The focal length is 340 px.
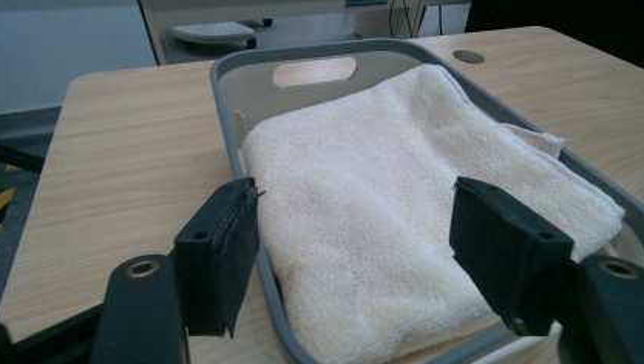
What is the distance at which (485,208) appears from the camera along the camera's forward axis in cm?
8.5

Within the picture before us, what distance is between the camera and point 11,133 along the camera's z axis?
1182 millimetres

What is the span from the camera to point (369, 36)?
6.315ft

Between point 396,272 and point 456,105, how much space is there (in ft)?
0.46

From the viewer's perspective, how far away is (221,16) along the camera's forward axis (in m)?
1.30

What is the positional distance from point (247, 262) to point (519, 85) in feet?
1.63

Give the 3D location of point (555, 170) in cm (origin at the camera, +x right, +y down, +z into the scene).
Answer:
(13.5, -0.7, 19.4)

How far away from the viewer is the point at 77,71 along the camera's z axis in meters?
1.17

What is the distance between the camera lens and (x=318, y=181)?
0.21 metres

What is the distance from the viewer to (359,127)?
252mm

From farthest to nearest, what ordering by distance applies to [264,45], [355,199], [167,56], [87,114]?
[264,45]
[167,56]
[87,114]
[355,199]

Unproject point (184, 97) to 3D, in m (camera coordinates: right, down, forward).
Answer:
(-0.162, -0.099, 0.393)

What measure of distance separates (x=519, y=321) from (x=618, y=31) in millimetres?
1359

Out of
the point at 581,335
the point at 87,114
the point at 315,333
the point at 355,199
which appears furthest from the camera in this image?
the point at 87,114

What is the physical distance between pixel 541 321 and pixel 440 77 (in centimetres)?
22.1

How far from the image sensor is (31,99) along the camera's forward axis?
1.15m

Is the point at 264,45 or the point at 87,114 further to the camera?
the point at 264,45

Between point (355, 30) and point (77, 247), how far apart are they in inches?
85.06

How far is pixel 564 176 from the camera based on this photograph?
0.19 metres

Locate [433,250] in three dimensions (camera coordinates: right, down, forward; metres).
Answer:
(0.060, 0.037, 0.181)

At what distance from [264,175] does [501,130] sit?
6.31 inches

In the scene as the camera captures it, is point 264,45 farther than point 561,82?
Yes

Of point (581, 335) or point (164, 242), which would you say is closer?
point (581, 335)
